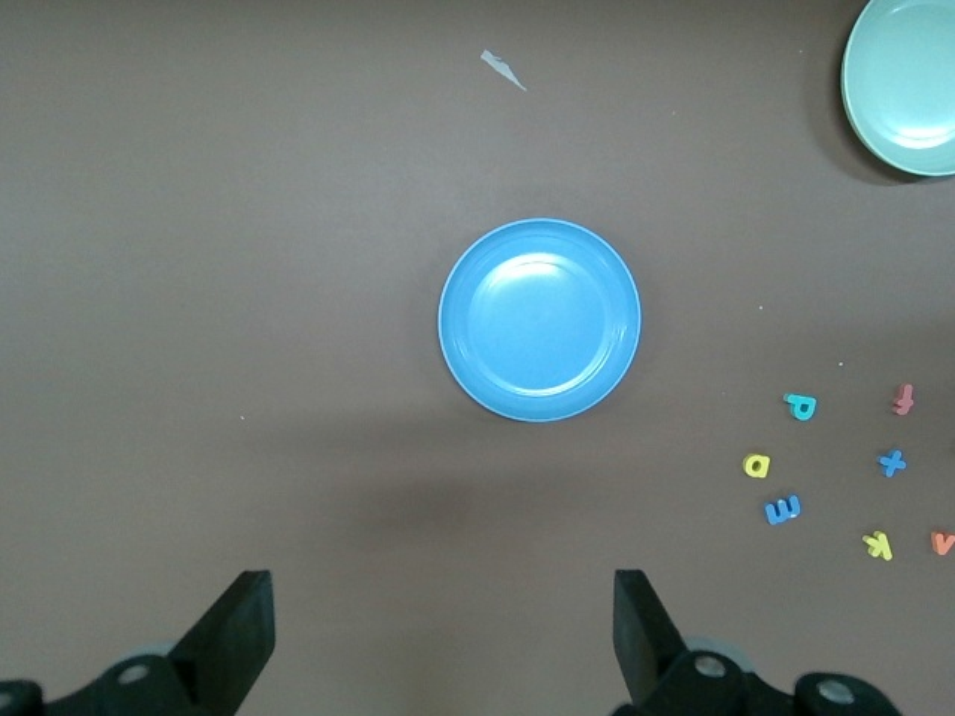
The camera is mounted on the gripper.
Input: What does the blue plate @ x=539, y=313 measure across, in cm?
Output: 19.6
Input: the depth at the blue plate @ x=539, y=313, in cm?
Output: 57.6
